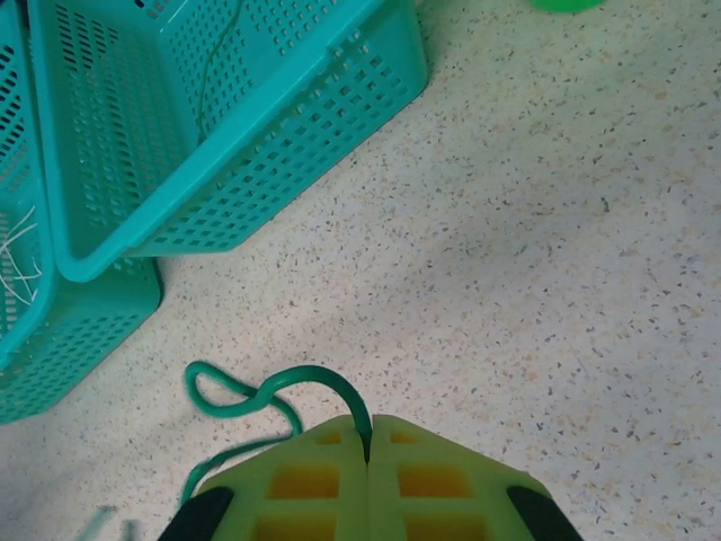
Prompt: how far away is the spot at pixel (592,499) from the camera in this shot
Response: 188 mm

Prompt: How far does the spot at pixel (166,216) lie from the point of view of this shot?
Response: 216 mm

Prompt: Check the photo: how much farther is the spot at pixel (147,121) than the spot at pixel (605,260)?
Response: 158 mm

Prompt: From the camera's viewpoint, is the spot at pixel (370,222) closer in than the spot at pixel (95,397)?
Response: yes

